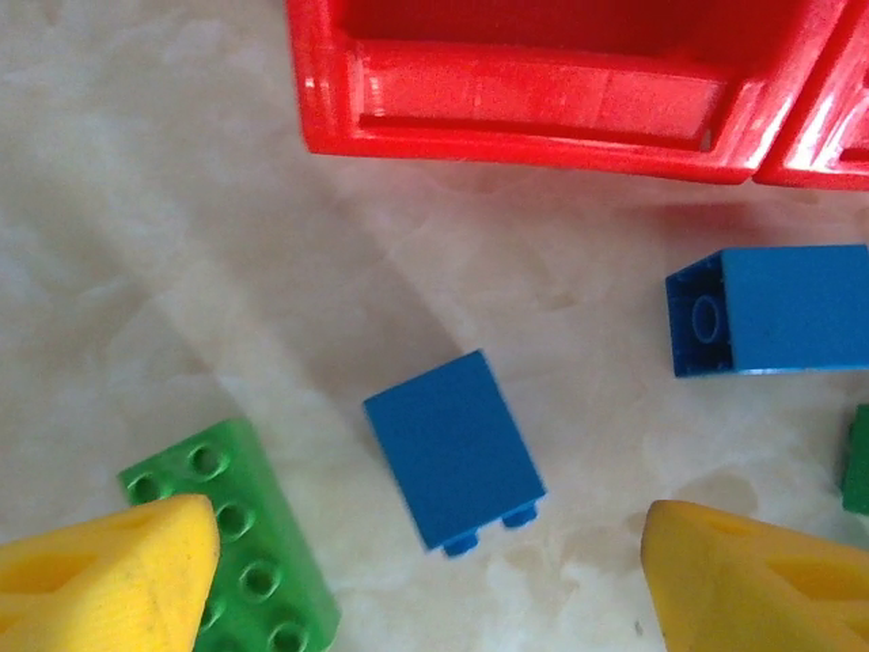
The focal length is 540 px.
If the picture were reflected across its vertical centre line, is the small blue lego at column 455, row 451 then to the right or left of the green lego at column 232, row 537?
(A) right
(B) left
B
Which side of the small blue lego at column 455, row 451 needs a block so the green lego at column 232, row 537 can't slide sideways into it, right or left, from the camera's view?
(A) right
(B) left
B
